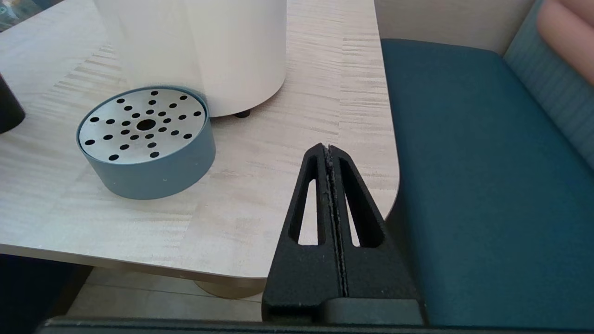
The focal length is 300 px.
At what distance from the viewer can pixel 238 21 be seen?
289 millimetres

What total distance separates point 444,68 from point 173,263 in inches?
44.49

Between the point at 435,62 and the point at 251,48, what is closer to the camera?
the point at 251,48

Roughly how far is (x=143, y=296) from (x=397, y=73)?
1.13 metres

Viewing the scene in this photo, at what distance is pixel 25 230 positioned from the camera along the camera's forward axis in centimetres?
26.1

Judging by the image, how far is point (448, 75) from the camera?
40.82 inches

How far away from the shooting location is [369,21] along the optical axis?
60.6 cm

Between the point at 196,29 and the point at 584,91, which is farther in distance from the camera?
the point at 584,91

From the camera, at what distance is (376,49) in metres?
0.52

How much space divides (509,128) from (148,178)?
0.96m

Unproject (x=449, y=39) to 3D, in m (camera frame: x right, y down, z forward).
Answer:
(0.676, -0.572, 1.310)

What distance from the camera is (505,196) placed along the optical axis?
2.264ft

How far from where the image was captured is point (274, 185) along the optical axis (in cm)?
30.1

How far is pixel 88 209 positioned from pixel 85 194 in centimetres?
2.1

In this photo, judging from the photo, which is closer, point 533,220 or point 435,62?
point 533,220

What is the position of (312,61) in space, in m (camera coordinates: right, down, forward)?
(0.024, -0.175, 0.484)

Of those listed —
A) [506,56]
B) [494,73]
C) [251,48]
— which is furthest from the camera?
[506,56]

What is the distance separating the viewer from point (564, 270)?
573 millimetres

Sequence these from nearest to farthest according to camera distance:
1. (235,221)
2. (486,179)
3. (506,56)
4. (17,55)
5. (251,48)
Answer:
1. (235,221)
2. (251,48)
3. (17,55)
4. (486,179)
5. (506,56)

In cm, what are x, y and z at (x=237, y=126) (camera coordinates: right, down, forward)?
(-7.3, -5.1, 36.6)

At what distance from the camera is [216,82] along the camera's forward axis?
0.32 meters

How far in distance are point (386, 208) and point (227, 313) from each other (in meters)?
0.81

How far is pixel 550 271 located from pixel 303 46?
636 mm
